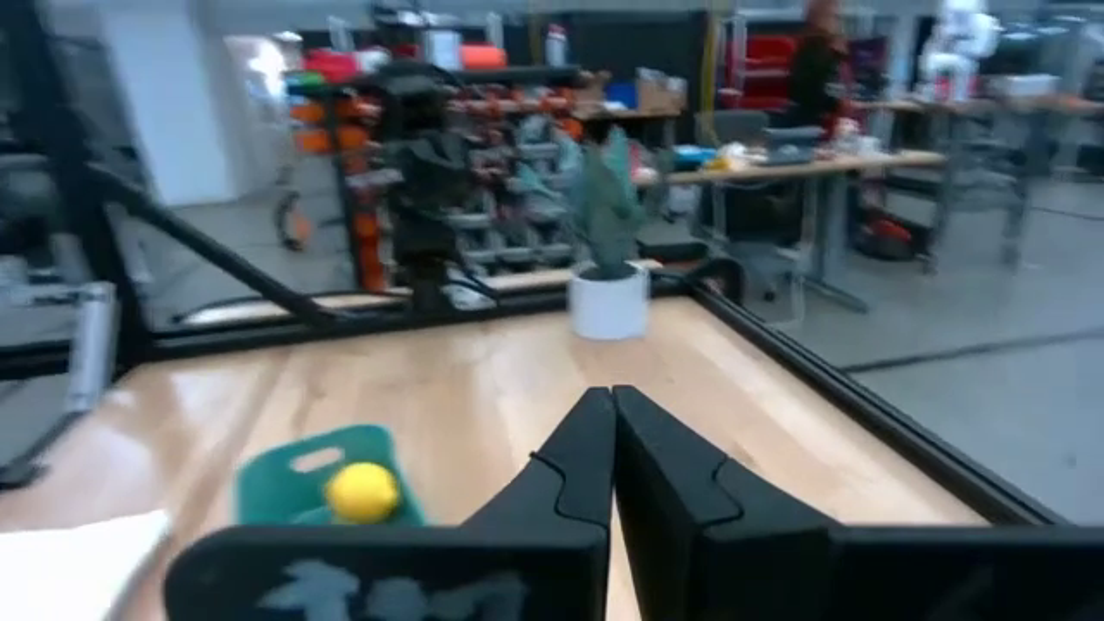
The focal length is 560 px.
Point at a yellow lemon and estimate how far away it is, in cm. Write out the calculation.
Location: (363, 489)
Endpoints: (325, 493), (399, 493)
Size in pixels = 399 - 325 = 74 px
Physical size ≈ 5.0 cm
Depth = focal length × physical size / size in pixels = 560 × 5.0 / 74 = 37.8 cm
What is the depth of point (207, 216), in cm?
498.7
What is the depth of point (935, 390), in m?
2.093
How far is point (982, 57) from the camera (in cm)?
304.1
